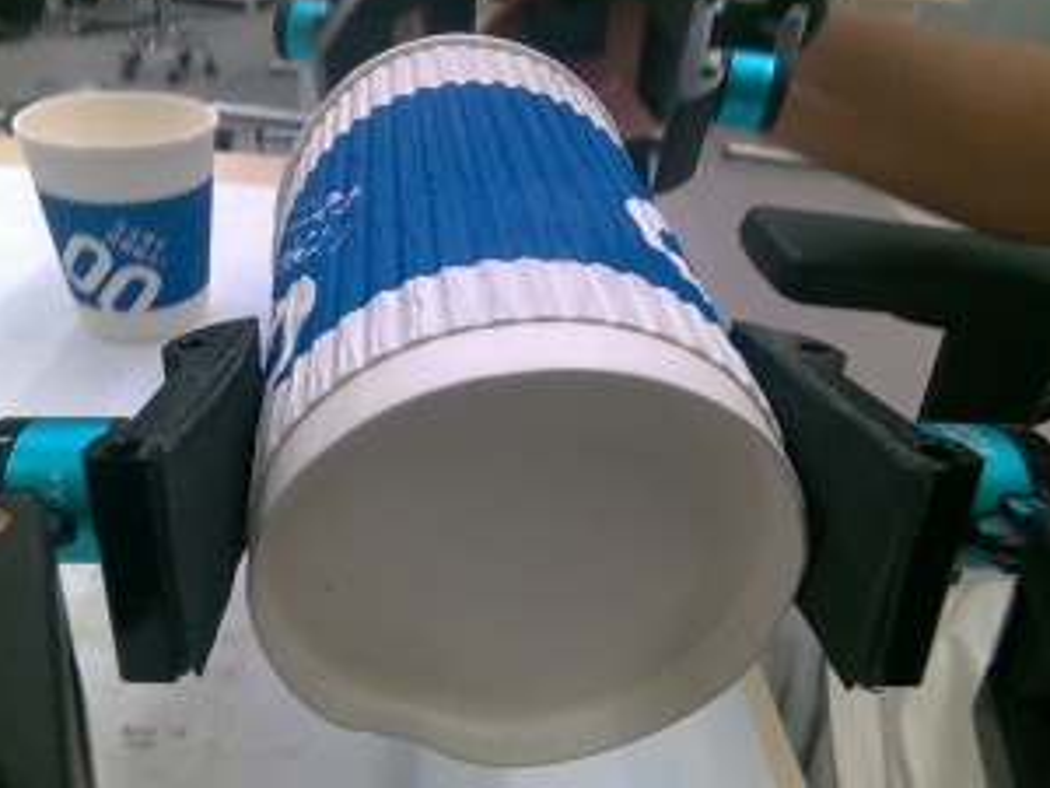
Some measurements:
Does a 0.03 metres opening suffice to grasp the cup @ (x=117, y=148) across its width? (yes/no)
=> No
